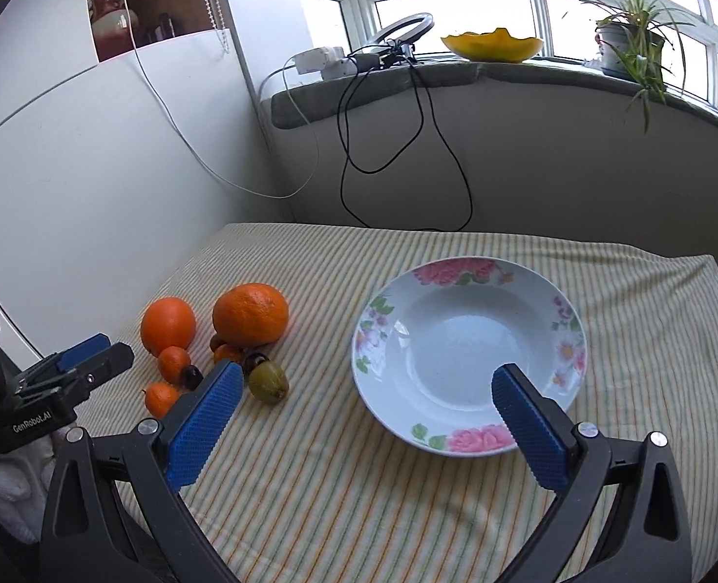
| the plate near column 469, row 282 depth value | 0.25 m |
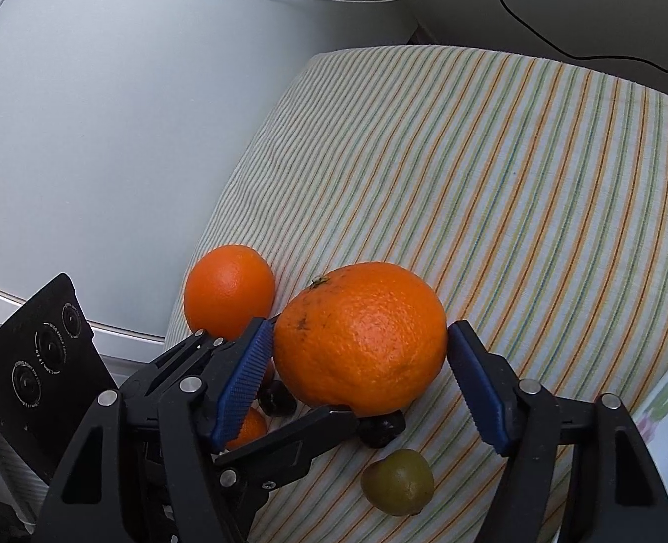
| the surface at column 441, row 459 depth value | 0.11 m |
